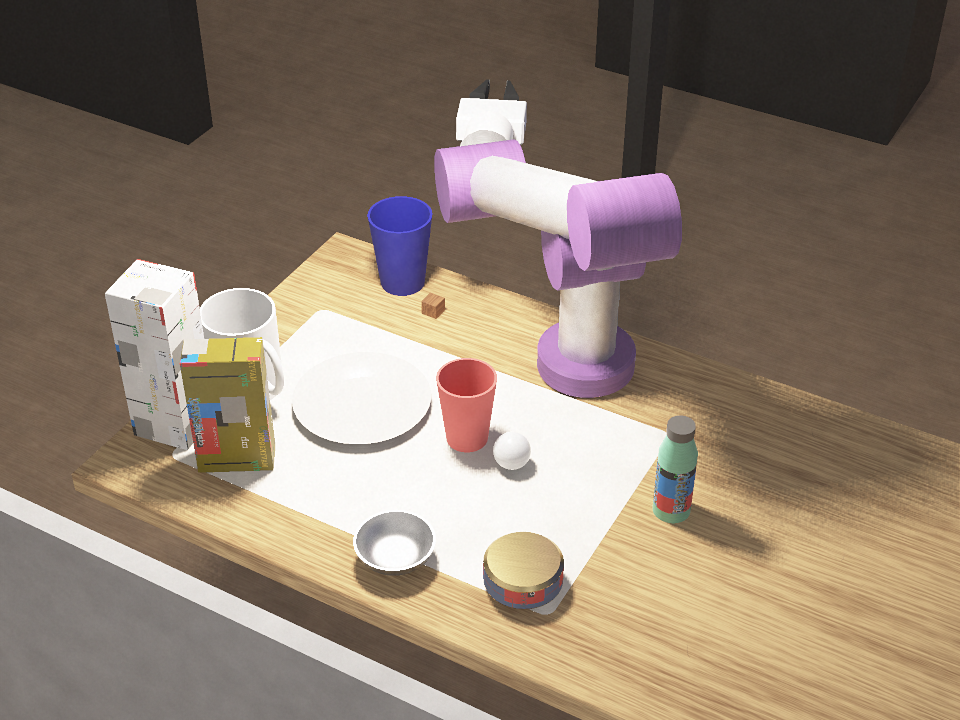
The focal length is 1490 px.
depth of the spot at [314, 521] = 1.65 meters
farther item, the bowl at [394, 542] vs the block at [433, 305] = the block
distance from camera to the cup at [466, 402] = 1.67 meters
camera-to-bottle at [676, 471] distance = 1.59 meters
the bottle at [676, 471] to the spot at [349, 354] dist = 0.47 meters
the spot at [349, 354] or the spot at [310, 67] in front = the spot at [349, 354]
